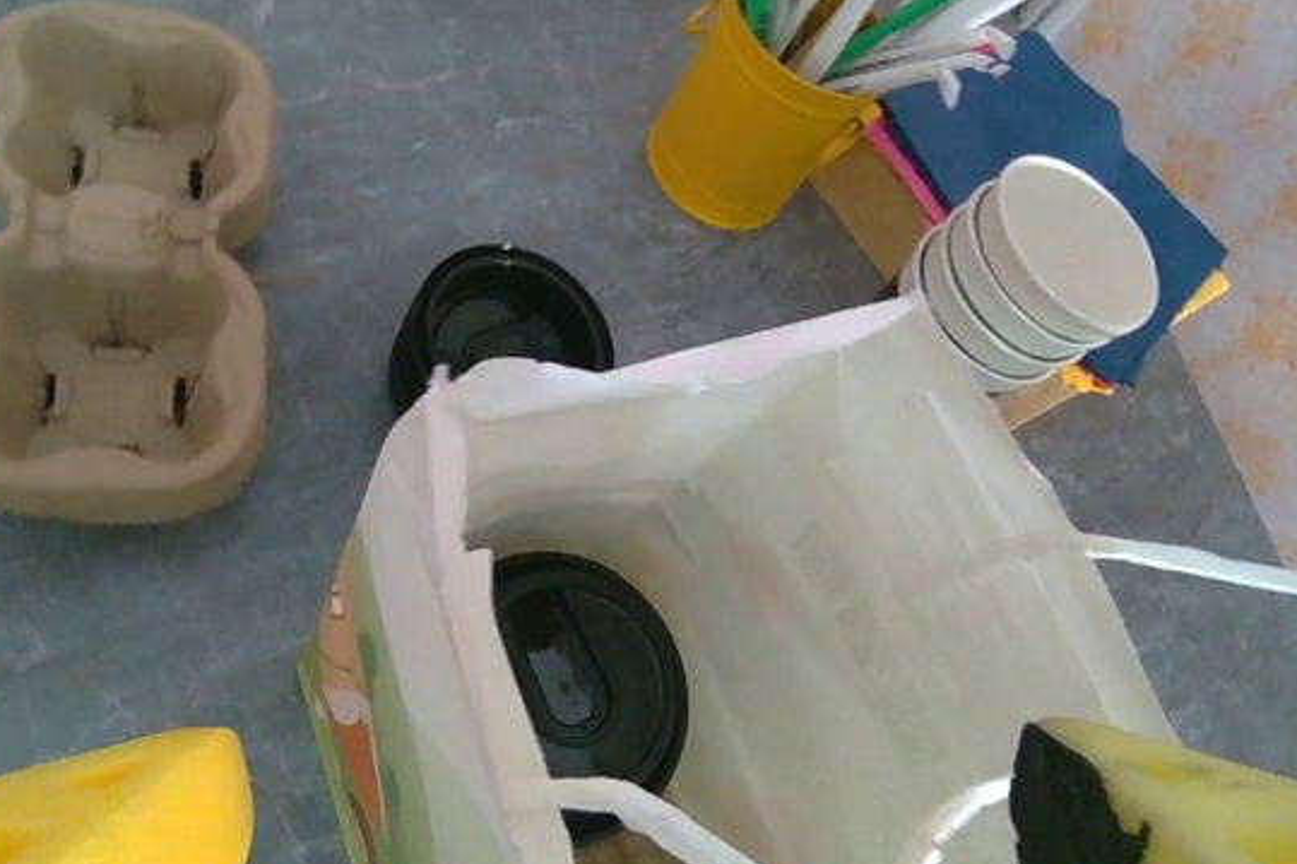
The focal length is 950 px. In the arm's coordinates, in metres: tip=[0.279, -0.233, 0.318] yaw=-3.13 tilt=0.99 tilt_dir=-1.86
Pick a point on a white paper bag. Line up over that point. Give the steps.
White paper bag: pixel (865, 492)
Going straight down, the gripper lands at: (481, 813)
Error right in the picture ≈ 0.095 m
Error up in the picture ≈ 0.074 m
Picture right, in the arm's axes = (cos(yaw), sin(yaw)) = (cos(-3.13), sin(-3.13)) = (-1.000, -0.012)
Picture up, in the arm's axes = (-sin(yaw), cos(yaw)) = (0.012, -1.000)
Move = error right * picture right + error up * picture up = 0.095 * (-1.000, -0.012) + 0.074 * (0.012, -1.000) = (-0.094, -0.075) m
Target = tip + move = (0.279, -0.233) + (-0.094, -0.075) = (0.185, -0.308) m
Length of the move = sqrt((-0.094)^2 + (-0.075)^2) = 0.120 m
Lined up already (within 0.02 m)? 0.120 >= 0.02, so no
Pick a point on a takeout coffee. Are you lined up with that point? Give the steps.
Takeout coffee: pixel (588, 677)
Going straight down, the gripper lands at: (481, 813)
Error right in the picture ≈ 0.069 m
Error up in the picture ≈ 0.051 m
Picture right, in the arm's axes = (cos(yaw), sin(yaw)) = (cos(-3.13), sin(-3.13)) = (-1.000, -0.012)
Picture up, in the arm's axes = (-sin(yaw), cos(yaw)) = (0.012, -1.000)
Move = error right * picture right + error up * picture up = 0.069 * (-1.000, -0.012) + 0.051 * (0.012, -1.000) = (-0.068, -0.052) m
Target = tip + move = (0.279, -0.233) + (-0.068, -0.052) = (0.211, -0.285) m
Length of the move = sqrt((-0.068)^2 + (-0.052)^2) = 0.086 m
Lined up (within 0.02 m)? 0.086 >= 0.02, so no
